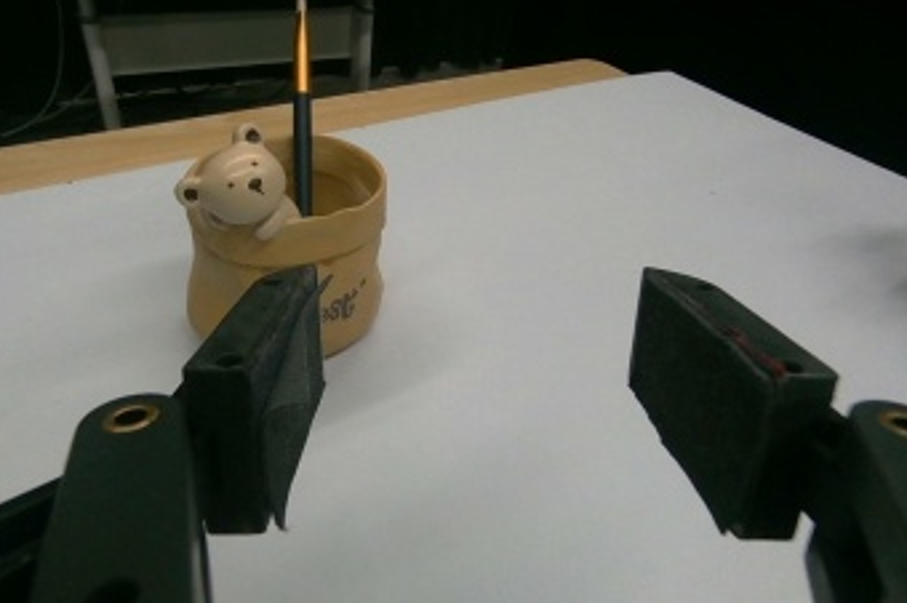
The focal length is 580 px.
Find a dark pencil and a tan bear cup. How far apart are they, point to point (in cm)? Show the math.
Dark pencil: pixel (302, 102), depth ≈ 24.4 cm
Tan bear cup: pixel (249, 233), depth ≈ 20.2 cm
Gap across the image ≈ 6.0 cm
Depth gap = 24.4 − 20.2 = 4.2 cm
Total distance = √(gap across the image² + depth gap²) = √(6.0² + 4.2²) = 7.3 cm
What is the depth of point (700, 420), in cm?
8.3
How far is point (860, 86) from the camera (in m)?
0.83
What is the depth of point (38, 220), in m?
0.31
